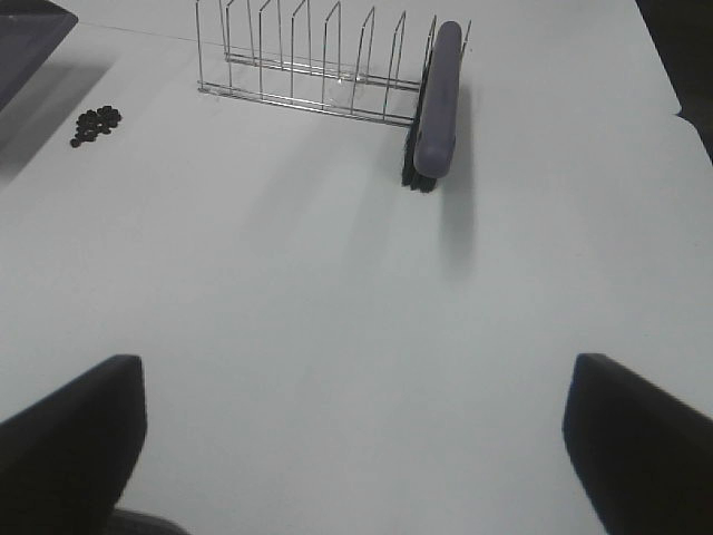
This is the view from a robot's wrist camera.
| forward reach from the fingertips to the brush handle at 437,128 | 0.30 m |
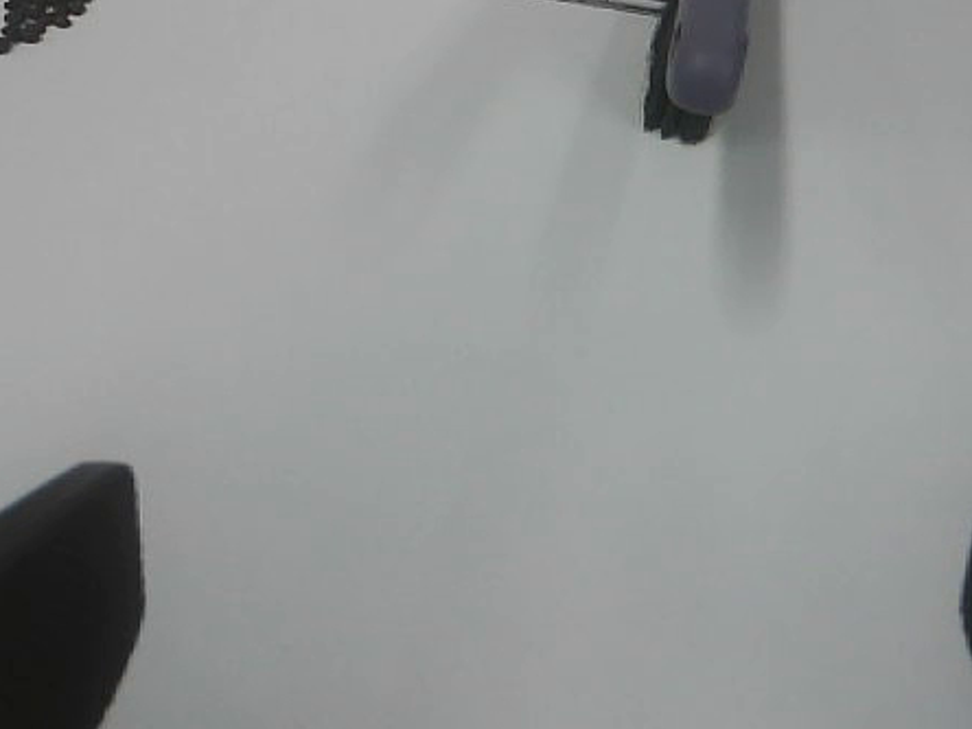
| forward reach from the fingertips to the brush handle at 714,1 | 0.31 m |
